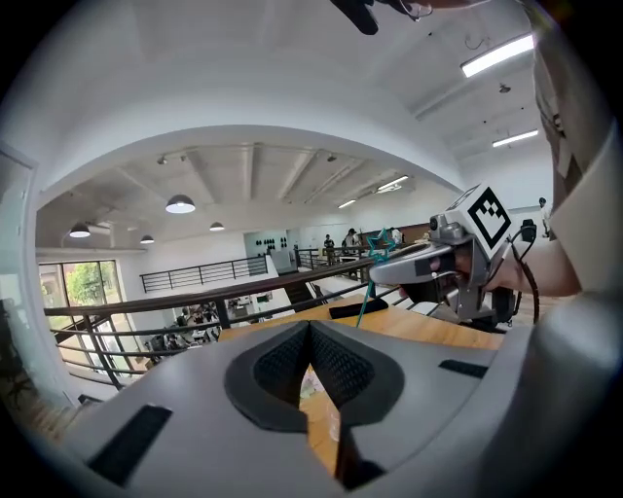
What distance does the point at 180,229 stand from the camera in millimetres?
4668

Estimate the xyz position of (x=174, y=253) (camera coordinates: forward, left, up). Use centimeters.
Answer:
(475.4, 557.0, -17.6)

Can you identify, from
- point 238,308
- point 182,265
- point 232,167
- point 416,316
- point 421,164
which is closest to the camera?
point 416,316

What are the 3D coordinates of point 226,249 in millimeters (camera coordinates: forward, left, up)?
(5818, 3627, -17)

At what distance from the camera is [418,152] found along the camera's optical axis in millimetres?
1755

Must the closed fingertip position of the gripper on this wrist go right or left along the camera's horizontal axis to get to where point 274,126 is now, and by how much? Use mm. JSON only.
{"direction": "left", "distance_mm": 281}

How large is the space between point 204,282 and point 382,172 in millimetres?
8219

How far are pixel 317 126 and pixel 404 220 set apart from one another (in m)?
5.520

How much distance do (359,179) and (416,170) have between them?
11.503 ft

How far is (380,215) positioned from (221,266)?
723.0 cm

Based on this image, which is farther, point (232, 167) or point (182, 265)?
point (182, 265)

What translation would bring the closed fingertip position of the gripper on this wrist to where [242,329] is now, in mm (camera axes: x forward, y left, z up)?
(646, 406, -419)

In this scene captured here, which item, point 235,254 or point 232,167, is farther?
point 235,254

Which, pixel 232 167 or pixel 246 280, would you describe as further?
pixel 246 280

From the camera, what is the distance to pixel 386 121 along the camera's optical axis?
1494 millimetres

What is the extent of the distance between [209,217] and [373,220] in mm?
6959

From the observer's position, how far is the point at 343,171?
4.383 metres

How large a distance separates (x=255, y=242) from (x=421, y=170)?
6.098 metres

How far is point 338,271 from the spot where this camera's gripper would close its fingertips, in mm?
1083

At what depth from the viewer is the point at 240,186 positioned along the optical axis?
474.7 centimetres

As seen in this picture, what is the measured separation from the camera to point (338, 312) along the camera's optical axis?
32.17 inches

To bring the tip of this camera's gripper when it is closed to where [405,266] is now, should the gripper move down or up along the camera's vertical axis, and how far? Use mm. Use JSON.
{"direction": "up", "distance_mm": 35}

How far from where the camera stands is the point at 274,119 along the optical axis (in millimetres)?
915

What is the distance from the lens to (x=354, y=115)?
1250 mm

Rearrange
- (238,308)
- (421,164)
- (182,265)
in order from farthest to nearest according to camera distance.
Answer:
(238,308)
(182,265)
(421,164)

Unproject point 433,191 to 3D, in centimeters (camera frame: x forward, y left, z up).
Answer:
(417.5, -442.8, 209.5)

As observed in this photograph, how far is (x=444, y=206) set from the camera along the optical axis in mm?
3980
